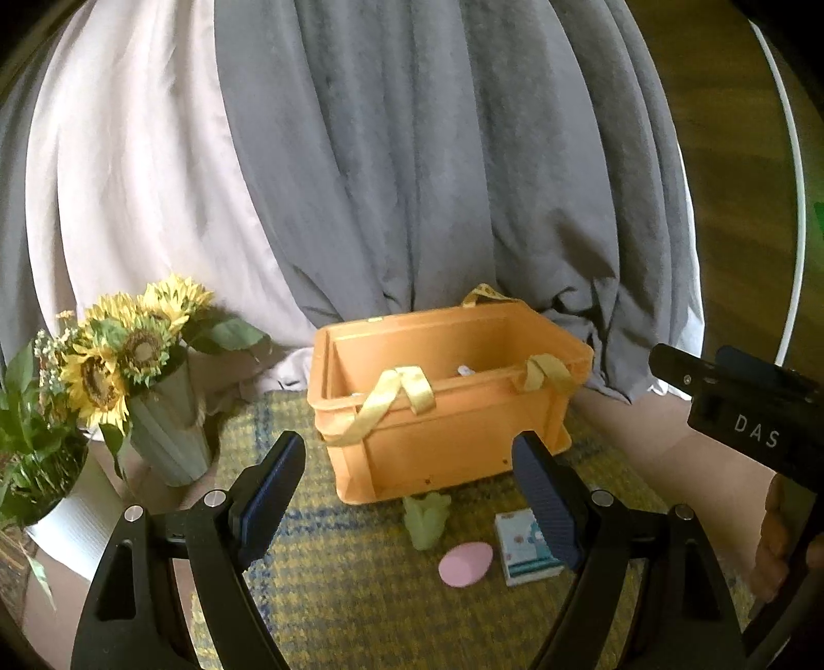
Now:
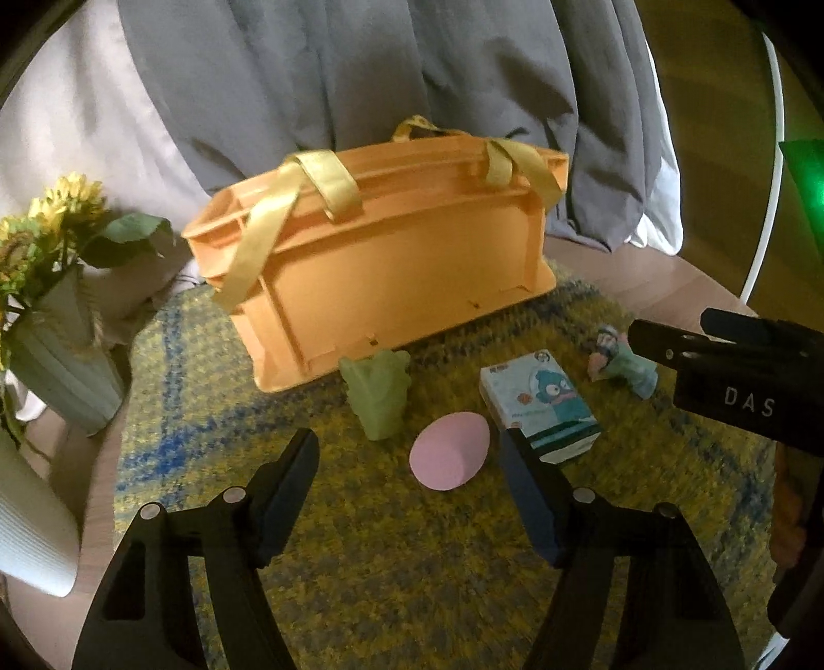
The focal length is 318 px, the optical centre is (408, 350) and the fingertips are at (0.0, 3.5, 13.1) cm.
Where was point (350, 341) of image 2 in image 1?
[412, 478]
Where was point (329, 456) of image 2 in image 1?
[385, 555]
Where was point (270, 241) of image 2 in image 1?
[372, 423]
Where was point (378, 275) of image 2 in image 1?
[438, 441]
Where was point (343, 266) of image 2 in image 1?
[415, 433]
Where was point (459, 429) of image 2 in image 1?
[474, 552]
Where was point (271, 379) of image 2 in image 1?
[351, 495]
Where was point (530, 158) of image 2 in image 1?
[558, 372]
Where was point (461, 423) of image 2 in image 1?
[476, 548]
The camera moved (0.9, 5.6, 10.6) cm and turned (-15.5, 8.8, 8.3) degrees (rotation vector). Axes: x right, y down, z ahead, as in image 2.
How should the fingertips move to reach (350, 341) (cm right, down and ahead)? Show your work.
In image 1: (412, 478)
Lens distortion: too large to triangulate
Depth ≈ 24.1 cm
Right of the camera = (x - centre x) · depth / focal length = (350 - 408) · 24.1 / 318 = -4.4 cm
Down from the camera = (y - centre y) · depth / focal length = (341 - 350) · 24.1 / 318 = -0.7 cm
From the fingertips = (right, down, depth) - fingertips = (-4.4, -0.7, 24.1) - (0.0, 3.5, 13.1) = (-4.4, -4.2, 11.0) cm
Would closing now pinch that exact spot? no
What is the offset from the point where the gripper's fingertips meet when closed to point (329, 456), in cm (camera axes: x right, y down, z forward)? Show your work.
In image 1: (385, 555)
Lens distortion: too large to triangulate
Depth ≈ 18.9 cm
Right of the camera ≈ -5.0 cm
Down from the camera ≈ 6.7 cm
From the fingertips = (right, down, depth) - fingertips = (-5.0, 6.7, 18.9) - (0.0, 3.5, 13.1) = (-5.0, 3.2, 5.8) cm
Would closing now pinch that exact spot? no
